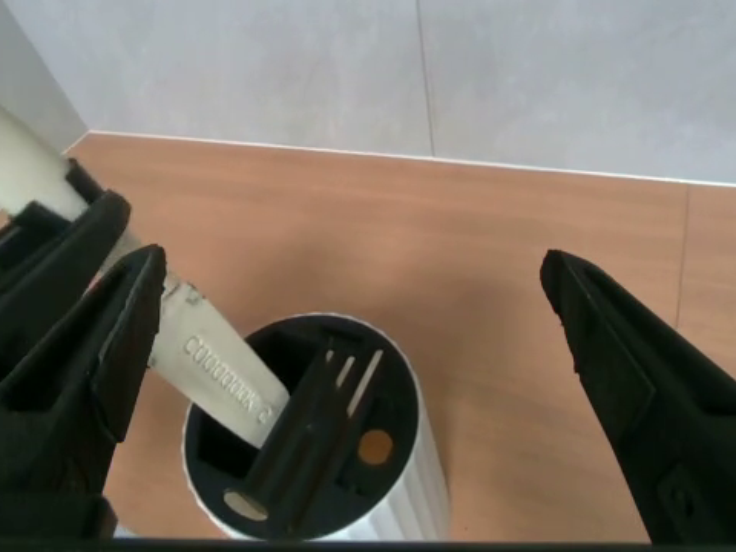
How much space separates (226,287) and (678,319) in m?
0.527

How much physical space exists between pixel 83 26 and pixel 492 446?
896 millimetres

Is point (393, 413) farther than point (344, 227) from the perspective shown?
No

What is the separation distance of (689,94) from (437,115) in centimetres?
27.3

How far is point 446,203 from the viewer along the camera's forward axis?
27.64 inches

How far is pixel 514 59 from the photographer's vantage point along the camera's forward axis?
58.2 cm

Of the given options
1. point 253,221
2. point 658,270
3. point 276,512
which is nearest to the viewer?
point 276,512

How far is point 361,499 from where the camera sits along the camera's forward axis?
268 millimetres

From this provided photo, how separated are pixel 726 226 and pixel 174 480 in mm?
659

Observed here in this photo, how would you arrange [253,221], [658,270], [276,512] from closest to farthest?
[276,512] < [658,270] < [253,221]

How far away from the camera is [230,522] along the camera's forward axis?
0.854ft

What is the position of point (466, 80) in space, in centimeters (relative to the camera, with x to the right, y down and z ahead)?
(11.9, -23.9, 62.3)

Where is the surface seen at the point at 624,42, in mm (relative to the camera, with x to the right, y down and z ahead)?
(258, -237, 530)

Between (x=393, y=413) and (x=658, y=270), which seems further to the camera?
(x=658, y=270)

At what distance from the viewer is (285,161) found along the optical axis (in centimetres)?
82.9

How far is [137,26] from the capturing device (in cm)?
75.6

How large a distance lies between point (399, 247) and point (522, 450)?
0.970 feet

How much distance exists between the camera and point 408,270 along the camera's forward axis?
0.635 meters

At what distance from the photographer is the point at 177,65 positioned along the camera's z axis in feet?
2.576

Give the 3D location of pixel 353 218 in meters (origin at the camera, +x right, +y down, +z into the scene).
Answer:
(-0.023, -0.083, 0.724)

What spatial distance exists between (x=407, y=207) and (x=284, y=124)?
0.250m

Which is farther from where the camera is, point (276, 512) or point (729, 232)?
point (729, 232)

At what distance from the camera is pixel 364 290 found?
627 millimetres
